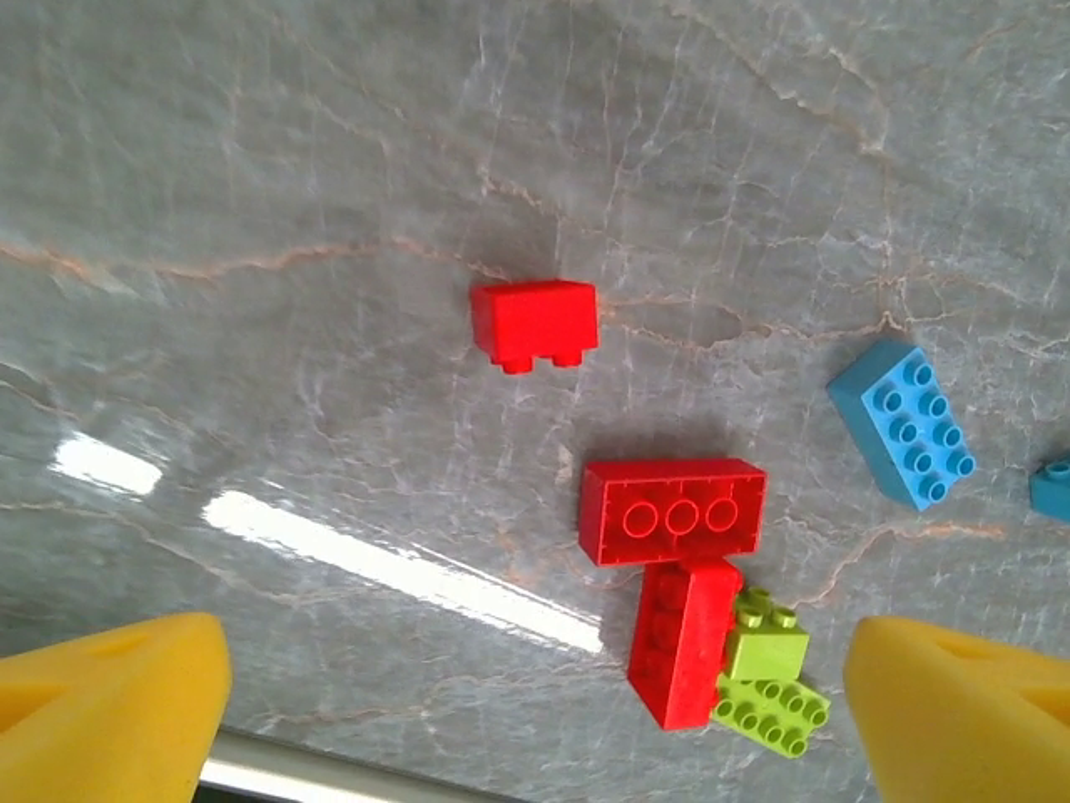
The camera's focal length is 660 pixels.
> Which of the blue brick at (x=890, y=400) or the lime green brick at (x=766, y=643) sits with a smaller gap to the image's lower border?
the lime green brick
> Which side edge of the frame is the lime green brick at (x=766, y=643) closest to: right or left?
right
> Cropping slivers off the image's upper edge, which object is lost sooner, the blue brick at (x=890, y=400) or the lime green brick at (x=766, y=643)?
the blue brick
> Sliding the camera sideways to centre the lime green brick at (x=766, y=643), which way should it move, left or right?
right
